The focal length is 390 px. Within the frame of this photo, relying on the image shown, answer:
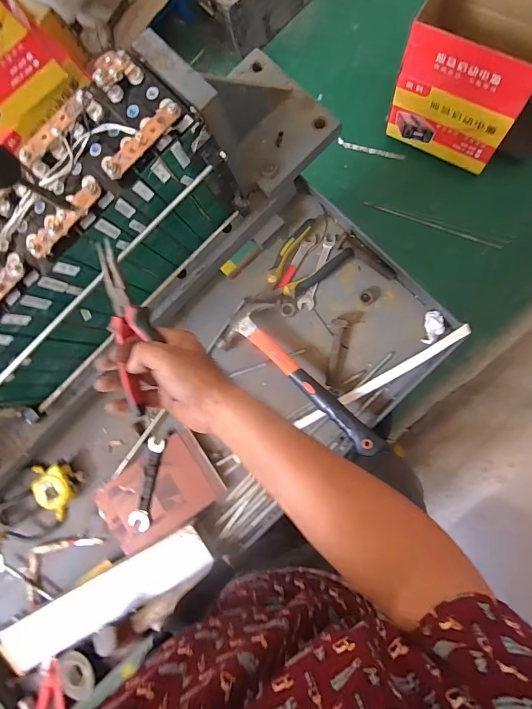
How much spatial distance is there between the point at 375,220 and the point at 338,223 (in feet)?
2.732

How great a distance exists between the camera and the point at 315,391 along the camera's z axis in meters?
0.649

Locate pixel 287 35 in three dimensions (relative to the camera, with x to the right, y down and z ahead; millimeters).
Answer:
(81, -1189, 1396)

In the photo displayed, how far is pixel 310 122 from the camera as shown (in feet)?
1.939

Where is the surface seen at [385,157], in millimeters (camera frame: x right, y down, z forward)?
(423, -694, 1314)

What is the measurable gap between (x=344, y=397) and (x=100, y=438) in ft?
1.527

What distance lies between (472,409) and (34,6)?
6.343ft

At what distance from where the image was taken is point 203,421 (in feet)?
1.263

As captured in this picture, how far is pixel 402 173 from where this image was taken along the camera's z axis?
1.325 m

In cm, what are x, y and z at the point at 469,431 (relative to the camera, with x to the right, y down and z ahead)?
(62.7, 23.4, 116.3)

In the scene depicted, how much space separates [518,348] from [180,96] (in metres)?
1.264

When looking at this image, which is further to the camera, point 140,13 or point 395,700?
point 140,13

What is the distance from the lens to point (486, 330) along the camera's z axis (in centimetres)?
135.8

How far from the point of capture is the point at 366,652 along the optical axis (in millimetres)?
231

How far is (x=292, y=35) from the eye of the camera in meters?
1.392

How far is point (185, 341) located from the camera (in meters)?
0.398

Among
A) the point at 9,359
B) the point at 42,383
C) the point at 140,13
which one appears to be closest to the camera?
the point at 9,359

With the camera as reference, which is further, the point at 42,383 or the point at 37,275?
the point at 42,383

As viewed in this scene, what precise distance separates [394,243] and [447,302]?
0.996 feet

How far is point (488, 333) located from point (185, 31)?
5.646 ft

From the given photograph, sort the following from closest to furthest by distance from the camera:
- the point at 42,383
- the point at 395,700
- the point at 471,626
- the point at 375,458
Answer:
the point at 395,700, the point at 471,626, the point at 42,383, the point at 375,458

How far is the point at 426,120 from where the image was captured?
114.5cm

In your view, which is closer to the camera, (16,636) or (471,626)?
(471,626)
